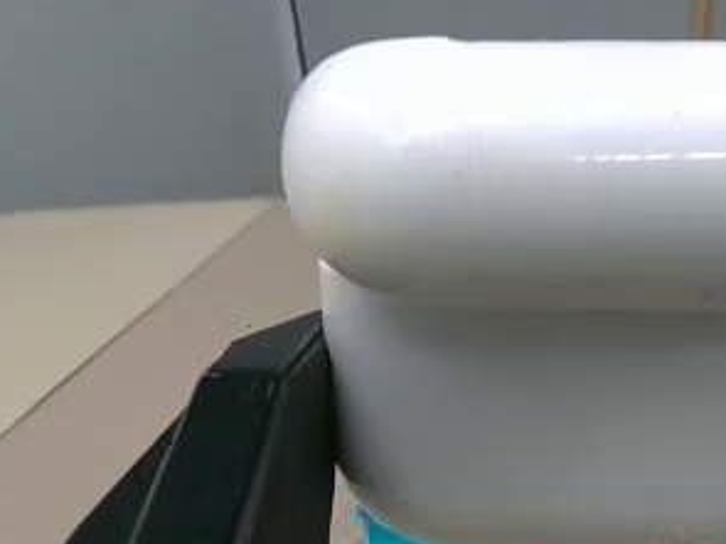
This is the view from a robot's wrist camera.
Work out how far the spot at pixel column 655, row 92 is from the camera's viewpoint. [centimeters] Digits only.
7.0
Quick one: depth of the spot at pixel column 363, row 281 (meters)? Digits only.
0.078
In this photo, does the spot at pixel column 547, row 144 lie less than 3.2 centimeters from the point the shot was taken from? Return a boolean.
False
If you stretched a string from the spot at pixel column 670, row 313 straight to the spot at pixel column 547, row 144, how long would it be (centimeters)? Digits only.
2.0
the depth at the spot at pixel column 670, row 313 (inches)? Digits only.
3.1
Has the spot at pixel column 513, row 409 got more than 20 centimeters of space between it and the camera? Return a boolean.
False
